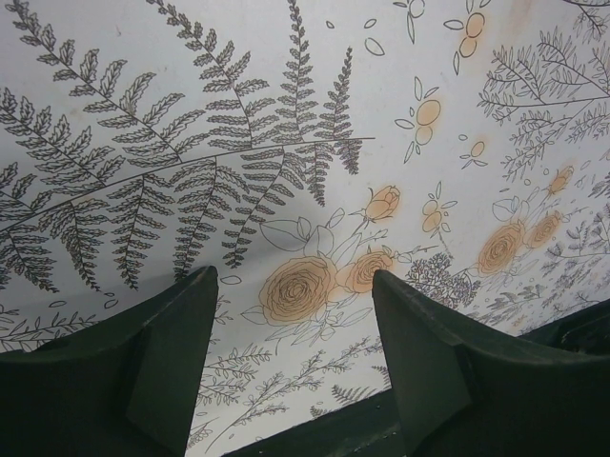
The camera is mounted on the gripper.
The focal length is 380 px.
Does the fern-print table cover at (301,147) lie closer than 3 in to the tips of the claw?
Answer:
Yes
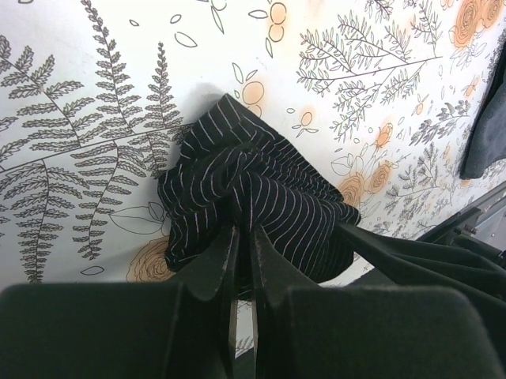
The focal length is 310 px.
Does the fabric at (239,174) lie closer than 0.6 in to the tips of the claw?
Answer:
No
